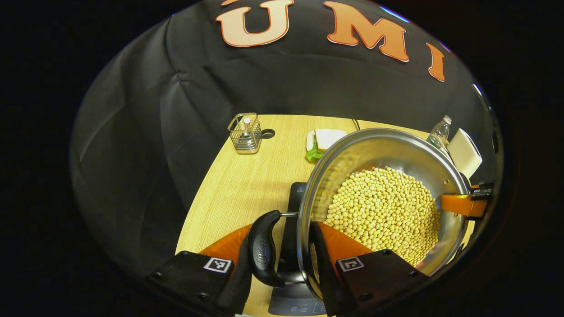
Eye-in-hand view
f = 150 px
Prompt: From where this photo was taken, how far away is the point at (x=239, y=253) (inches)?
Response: Approx. 3.2 in

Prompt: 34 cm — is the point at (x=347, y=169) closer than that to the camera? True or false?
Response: True

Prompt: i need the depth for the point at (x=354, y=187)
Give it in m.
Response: Approx. 0.177 m

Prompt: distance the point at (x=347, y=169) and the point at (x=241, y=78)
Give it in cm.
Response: Approx. 45.6 cm

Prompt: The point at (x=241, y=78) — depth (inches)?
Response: Approx. 15.7 in

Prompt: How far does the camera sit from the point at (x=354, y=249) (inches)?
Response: Approx. 3.2 in

